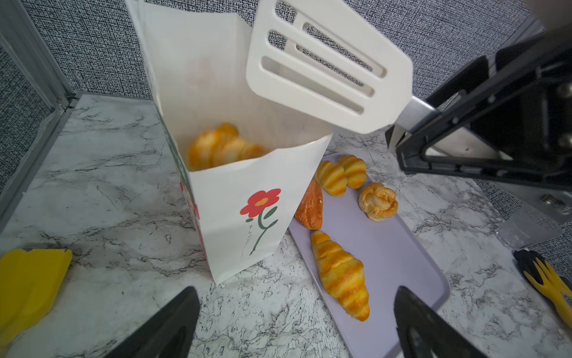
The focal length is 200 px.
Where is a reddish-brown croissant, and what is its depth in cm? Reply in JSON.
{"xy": [310, 207], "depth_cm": 39.8}
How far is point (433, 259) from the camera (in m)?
0.454
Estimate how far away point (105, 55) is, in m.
0.437
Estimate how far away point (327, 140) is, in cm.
15.9
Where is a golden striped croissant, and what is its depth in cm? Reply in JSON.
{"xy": [340, 276], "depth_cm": 32.9}
